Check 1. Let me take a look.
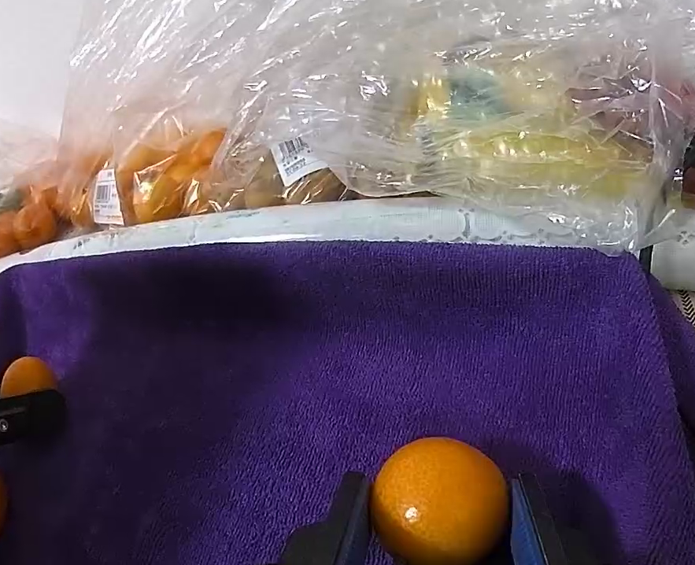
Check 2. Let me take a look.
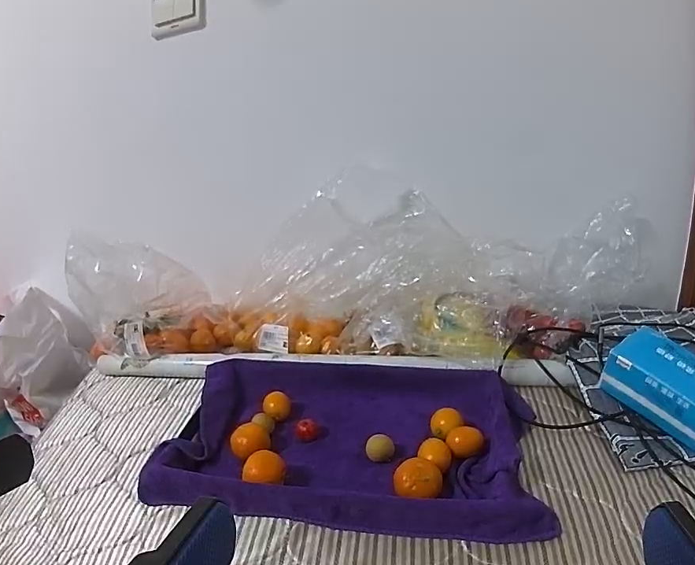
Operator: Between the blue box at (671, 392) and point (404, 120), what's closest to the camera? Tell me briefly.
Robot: The nearer one is the blue box at (671, 392).
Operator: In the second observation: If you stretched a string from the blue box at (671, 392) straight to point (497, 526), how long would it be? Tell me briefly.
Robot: Around 0.23 m, point to point.
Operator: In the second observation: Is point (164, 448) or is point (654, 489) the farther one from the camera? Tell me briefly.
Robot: That would be point (164, 448).
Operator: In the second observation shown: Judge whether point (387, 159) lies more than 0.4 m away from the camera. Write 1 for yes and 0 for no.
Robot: 1
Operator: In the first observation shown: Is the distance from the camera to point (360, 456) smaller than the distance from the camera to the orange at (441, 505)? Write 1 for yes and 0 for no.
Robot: 0
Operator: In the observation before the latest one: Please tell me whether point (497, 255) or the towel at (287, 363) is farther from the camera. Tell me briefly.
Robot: My answer is the towel at (287, 363).
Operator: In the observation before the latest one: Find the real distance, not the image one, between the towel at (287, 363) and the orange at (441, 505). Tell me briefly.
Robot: Around 0.09 m, point to point.
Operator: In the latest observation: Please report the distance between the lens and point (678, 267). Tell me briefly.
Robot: It's roughly 0.65 m from the lens.
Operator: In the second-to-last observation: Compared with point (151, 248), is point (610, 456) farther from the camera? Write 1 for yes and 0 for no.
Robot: 0
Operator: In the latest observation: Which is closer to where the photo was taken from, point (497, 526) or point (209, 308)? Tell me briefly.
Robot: Point (497, 526) is nearer.
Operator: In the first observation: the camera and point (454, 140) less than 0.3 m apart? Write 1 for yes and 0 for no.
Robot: 1
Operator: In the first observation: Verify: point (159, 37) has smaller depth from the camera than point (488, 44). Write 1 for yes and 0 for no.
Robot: 0
